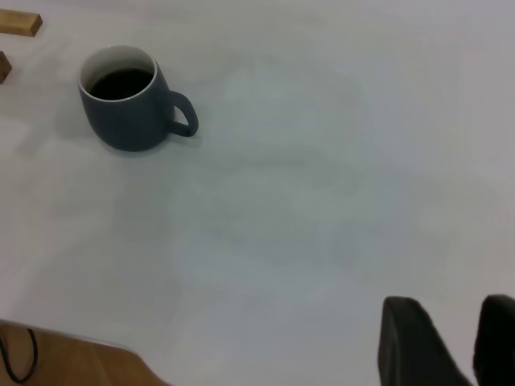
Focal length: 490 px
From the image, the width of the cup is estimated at 9.3 centimetres.
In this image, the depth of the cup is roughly 51.5 centimetres.
